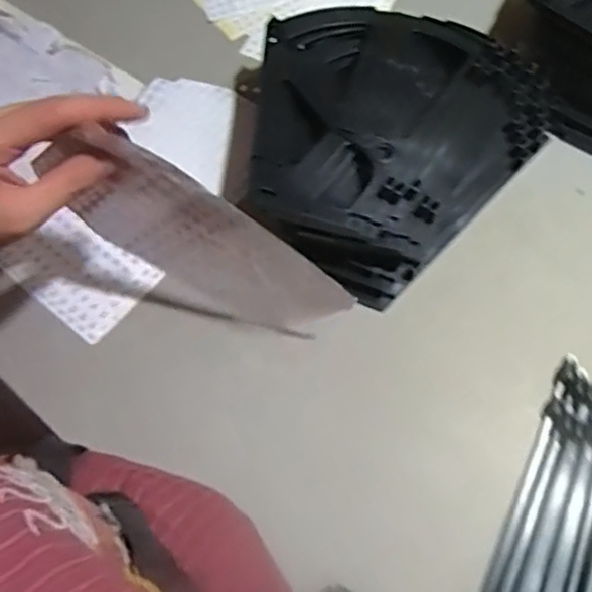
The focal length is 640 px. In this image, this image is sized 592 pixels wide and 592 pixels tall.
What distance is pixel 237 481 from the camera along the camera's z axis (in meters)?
0.608

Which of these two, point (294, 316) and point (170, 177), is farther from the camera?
point (294, 316)

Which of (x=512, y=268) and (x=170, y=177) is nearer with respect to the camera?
(x=170, y=177)

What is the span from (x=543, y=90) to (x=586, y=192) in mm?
114

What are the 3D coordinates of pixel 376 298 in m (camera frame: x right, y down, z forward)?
(0.075, 0.001, 0.584)

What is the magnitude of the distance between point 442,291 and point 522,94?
0.696 feet

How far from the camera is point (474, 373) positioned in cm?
60.5

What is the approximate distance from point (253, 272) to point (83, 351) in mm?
192

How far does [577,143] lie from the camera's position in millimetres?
598

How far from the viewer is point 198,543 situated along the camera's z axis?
42.6 cm

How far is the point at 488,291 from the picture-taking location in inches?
23.63

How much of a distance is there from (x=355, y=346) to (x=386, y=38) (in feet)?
0.994

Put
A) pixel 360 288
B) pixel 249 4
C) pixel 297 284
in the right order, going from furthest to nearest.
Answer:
pixel 249 4, pixel 360 288, pixel 297 284

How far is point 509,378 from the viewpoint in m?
0.607

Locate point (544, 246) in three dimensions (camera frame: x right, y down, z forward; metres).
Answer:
(0.249, -0.048, 0.608)

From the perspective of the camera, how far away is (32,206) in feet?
1.355

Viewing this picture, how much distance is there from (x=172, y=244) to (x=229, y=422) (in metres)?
0.184

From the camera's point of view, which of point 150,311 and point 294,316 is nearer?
point 294,316

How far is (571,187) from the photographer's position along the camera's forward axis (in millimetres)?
600

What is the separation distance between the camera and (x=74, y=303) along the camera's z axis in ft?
2.015

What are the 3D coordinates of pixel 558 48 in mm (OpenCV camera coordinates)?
(263, -247, 579)

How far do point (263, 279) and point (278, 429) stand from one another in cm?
16.1

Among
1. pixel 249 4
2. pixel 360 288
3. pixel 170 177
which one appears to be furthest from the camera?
pixel 249 4
